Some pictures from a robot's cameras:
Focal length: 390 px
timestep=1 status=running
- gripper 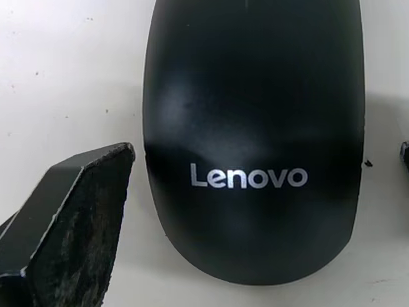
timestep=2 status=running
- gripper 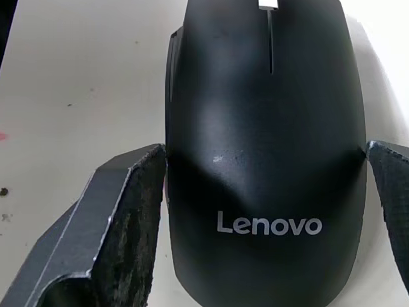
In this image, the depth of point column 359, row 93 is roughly 4.6 inches.
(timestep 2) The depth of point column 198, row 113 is 4.3 inches.
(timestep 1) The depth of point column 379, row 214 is 3.8 inches.
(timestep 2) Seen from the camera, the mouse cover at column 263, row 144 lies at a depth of 3.9 inches.
